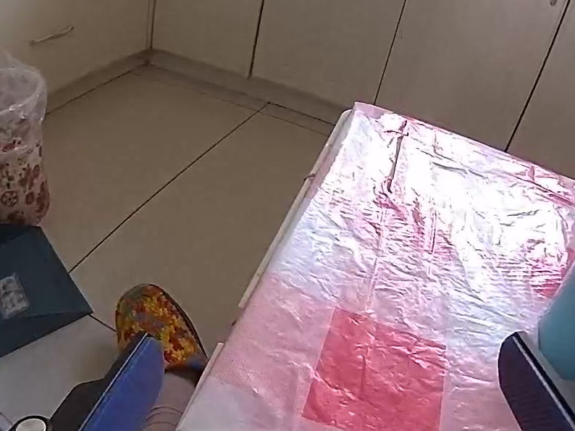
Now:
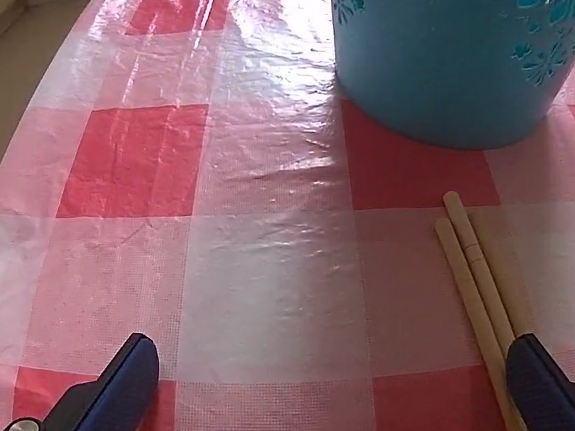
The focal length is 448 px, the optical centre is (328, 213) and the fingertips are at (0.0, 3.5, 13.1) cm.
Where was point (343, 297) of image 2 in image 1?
out of view
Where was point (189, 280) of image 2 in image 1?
out of view
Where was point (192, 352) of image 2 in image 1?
out of view
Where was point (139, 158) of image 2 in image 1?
[386, 382]
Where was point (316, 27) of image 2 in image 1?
[522, 290]
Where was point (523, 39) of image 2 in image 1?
out of view
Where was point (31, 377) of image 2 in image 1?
out of view
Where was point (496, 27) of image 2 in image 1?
out of view
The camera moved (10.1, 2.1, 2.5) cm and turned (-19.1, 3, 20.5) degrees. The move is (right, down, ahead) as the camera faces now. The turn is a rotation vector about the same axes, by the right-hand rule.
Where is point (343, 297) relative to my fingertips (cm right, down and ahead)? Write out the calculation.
In image 1: out of view, so can't triangulate
Depth by eye ≈ 13.5 cm
Right of the camera = (x - centre x) · depth / focal length = (343 - 328) · 13.5 / 448 = 0.5 cm
Down from the camera = (y - centre y) · depth / focal length = (297 - 213) · 13.5 / 448 = 2.5 cm
From the fingertips = (right, down, depth) - fingertips = (0.5, 2.5, 13.5) - (0.0, 3.5, 13.1) = (0.5, -1.0, 0.4) cm
Between the fingers? maybe
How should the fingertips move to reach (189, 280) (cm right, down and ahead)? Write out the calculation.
In image 1: out of view, so can't triangulate
Depth by eye ≈ 13.6 cm
Right of the camera ≈ -4.4 cm
Down from the camera ≈ 2.1 cm
From the fingertips = (right, down, depth) - fingertips = (-4.4, 2.1, 13.6) - (0.0, 3.5, 13.1) = (-4.4, -1.4, 0.5) cm
Between the fingers? maybe
